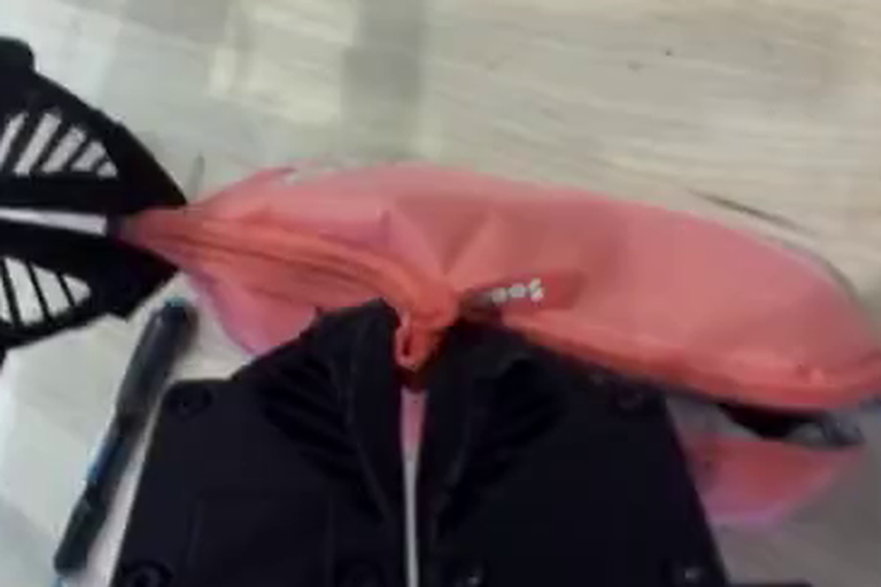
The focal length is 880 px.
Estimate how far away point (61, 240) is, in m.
0.25
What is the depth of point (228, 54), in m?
0.37
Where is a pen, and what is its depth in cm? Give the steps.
Pixel: (167, 329)
Edges: (55, 573), (181, 301)
Apparent size = sqrt((181 - 55)^2 + (573 - 301)^2) = 300 px
Actual size: about 13.1 cm
Distance = focal length * actual size / apparent size = 880 * 13.1 / 300 = 38.4 cm
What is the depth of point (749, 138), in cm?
27.2
